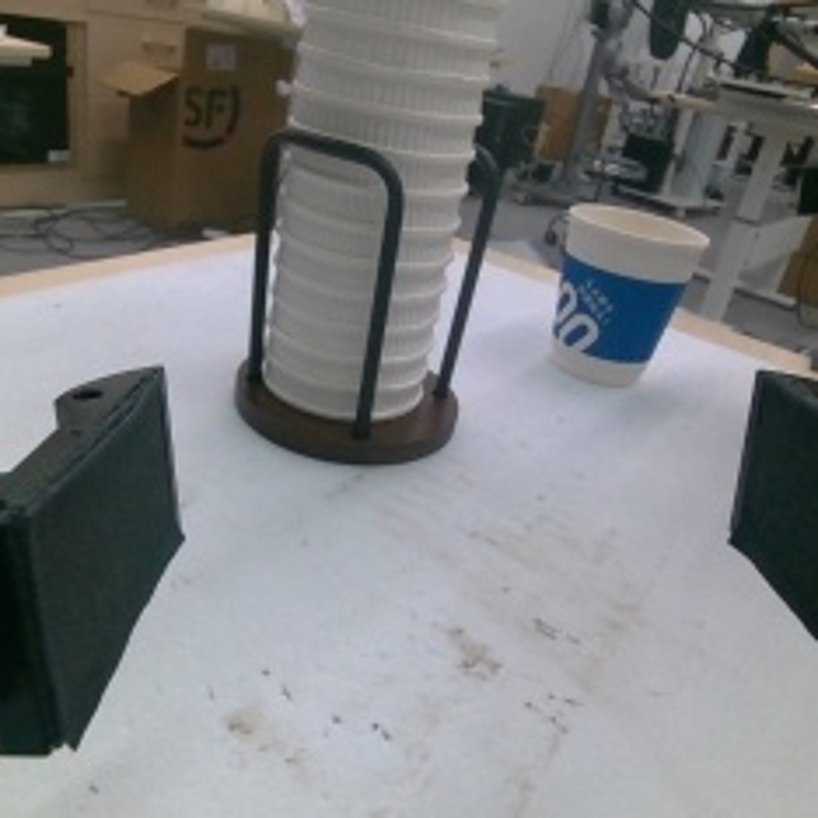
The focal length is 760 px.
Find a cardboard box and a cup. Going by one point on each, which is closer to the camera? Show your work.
Cardboard box: pixel (211, 106), depth ≈ 245.8 cm
Cup: pixel (630, 253), depth ≈ 40.9 cm
Depths: 40.9 < 245.8
Answer: cup
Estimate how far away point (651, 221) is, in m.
0.462
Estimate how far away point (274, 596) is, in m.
0.250
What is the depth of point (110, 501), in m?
0.083
